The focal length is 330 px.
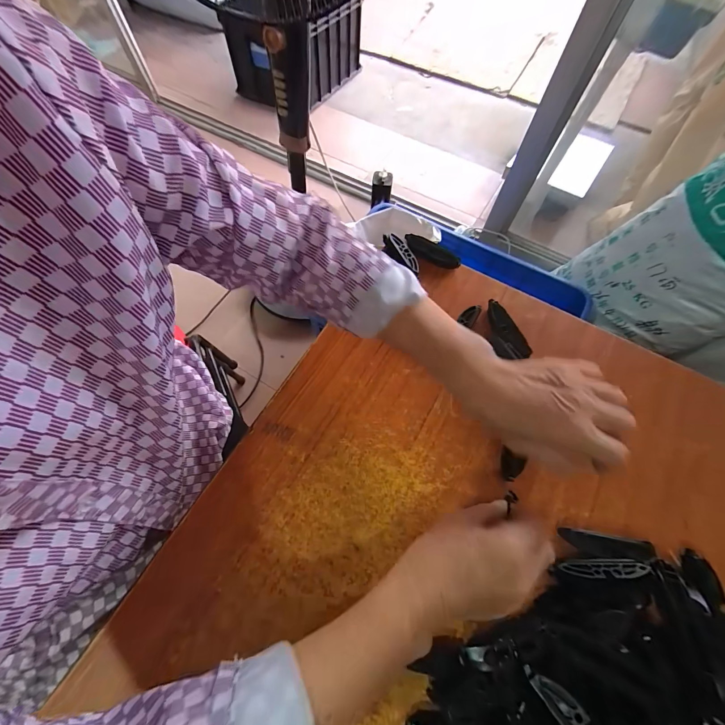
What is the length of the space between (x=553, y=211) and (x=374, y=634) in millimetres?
1413

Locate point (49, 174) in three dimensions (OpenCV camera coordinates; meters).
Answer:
(-0.136, -0.082, 0.142)

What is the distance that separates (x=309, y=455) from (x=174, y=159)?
26.5cm

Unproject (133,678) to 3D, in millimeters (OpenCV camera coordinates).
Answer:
(-182, 251, 259)

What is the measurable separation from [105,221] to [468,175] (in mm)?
1508

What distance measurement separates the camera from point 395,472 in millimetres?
332

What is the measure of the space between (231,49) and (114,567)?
1.882m

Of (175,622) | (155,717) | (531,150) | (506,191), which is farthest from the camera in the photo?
(506,191)

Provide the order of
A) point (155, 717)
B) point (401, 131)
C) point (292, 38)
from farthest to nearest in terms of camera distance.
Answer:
point (401, 131) > point (292, 38) > point (155, 717)

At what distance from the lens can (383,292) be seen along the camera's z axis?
27.4 centimetres

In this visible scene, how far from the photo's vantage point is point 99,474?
9.39 inches

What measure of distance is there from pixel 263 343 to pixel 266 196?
2.711 feet

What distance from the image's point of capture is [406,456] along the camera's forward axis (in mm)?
339

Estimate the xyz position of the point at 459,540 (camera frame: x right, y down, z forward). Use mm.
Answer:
(74, 136, 248)

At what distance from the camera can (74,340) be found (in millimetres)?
192

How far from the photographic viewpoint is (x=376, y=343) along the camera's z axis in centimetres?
38.4

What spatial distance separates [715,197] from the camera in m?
0.618

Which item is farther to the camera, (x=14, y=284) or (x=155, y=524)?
(x=155, y=524)

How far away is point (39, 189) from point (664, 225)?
0.983 meters

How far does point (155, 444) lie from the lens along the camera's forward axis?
270 mm

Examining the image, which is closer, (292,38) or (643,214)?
(292,38)

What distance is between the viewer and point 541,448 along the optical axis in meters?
0.266
